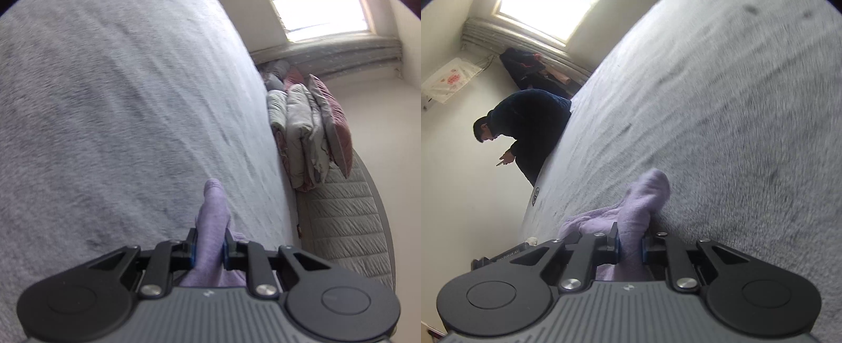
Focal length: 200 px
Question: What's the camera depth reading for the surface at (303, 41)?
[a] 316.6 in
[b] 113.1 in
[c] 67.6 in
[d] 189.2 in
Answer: c

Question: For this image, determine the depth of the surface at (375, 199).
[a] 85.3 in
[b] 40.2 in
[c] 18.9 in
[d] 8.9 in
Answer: b

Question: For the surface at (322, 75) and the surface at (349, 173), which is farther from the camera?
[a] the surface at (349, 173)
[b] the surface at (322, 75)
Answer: b

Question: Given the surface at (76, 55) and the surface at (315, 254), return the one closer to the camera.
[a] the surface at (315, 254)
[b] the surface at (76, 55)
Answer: b

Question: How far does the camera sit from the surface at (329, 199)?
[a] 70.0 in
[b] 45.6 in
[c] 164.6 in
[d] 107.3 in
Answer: b

